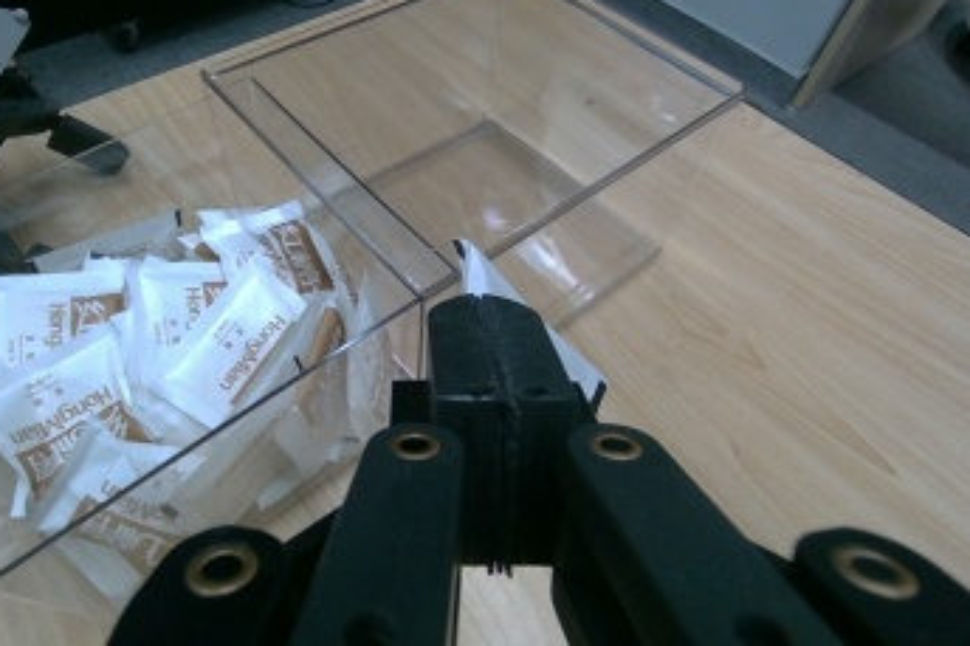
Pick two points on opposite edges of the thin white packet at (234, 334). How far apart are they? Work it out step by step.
Real span ≈ 6.3 cm
Edges: (183, 407), (272, 280)
Apparent span = √((272 - 183)² + (407 - 280)²) = 155 px
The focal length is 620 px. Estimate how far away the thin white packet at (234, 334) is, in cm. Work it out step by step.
Depth = focal length × real span / apparent span = 620 × 6.3 / 155 = 25.2 cm
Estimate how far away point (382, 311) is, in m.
0.262
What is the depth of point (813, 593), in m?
0.056
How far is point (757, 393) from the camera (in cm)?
31.0
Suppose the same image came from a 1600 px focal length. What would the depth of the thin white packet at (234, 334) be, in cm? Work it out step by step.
Depth = focal length × real span / apparent span = 1600 × 6.3 / 155 = 65.0 cm
